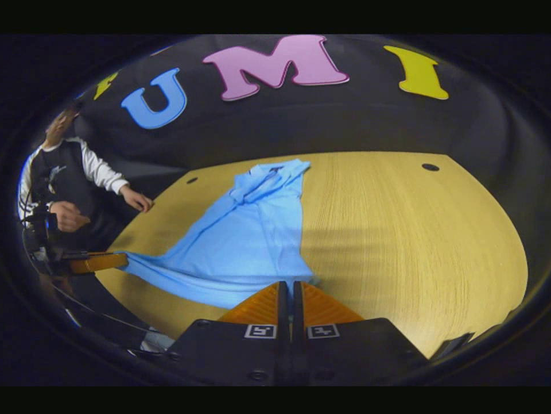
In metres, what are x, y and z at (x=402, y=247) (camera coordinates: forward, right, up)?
(0.213, 0.201, -0.069)

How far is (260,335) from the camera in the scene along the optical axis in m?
0.058

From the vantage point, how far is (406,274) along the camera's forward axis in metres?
0.174

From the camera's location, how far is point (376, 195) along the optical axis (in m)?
0.337

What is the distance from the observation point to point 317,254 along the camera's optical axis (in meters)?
0.263

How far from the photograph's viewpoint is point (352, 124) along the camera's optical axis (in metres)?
0.456

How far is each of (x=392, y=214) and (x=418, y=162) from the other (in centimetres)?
34.6

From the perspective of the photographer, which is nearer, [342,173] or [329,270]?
[329,270]

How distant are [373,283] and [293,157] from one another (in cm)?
54.4

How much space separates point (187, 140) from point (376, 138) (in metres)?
0.758

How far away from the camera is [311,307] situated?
0.093m

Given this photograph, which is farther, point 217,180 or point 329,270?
point 217,180

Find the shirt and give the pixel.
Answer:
[253, 236]

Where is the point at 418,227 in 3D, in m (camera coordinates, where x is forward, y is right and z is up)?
(0.228, 0.257, -0.035)

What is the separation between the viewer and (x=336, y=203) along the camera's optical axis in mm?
354

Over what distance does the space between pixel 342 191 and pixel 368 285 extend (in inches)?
10.13

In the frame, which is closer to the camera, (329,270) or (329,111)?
(329,270)

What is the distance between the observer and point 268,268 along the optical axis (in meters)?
0.263
